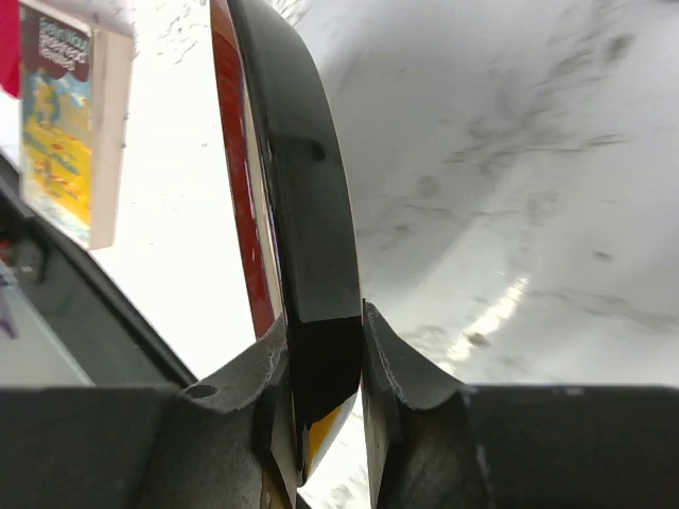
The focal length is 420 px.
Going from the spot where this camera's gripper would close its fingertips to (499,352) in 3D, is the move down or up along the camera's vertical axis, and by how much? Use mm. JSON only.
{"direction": "down", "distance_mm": 37}

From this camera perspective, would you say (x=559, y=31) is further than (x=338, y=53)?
No

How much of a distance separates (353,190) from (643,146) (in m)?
0.153

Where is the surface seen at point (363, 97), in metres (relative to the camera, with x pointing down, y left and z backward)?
(-0.096, -0.016, -0.250)

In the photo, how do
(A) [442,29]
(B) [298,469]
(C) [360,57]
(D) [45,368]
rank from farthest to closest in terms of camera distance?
(D) [45,368] → (C) [360,57] → (A) [442,29] → (B) [298,469]

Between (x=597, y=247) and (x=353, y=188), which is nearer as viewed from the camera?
(x=597, y=247)

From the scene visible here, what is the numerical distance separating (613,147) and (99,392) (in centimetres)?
23.0

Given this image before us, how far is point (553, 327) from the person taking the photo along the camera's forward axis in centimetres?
22.8

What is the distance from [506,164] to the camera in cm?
22.0

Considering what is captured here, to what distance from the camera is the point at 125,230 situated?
400 mm

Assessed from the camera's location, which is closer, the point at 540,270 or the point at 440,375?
the point at 440,375

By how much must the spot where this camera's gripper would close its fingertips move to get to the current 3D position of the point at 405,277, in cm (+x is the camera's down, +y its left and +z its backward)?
(-0.7, -4.5, -11.6)

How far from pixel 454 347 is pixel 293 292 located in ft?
0.618

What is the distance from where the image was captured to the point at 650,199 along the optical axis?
0.193 m

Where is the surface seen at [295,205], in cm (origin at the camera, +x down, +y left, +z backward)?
(-1.2, 1.0, -9.6)

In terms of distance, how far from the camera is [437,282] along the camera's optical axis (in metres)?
0.255

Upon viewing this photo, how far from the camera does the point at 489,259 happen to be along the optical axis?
23.6 centimetres

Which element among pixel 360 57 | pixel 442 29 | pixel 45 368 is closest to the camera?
pixel 442 29

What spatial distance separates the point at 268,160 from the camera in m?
0.093

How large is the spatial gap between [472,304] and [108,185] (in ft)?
1.100

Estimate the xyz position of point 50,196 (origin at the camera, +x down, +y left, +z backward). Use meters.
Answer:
(-0.059, 0.287, -0.411)

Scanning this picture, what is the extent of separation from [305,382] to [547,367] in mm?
186

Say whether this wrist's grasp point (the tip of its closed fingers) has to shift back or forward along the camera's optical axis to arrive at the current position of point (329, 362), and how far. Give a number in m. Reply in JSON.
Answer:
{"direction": "back", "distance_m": 0.041}

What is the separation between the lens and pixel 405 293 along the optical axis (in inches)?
10.52

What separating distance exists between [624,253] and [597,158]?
0.049 m

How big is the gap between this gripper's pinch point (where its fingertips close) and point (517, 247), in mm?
130

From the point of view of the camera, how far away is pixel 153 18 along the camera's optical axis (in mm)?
320
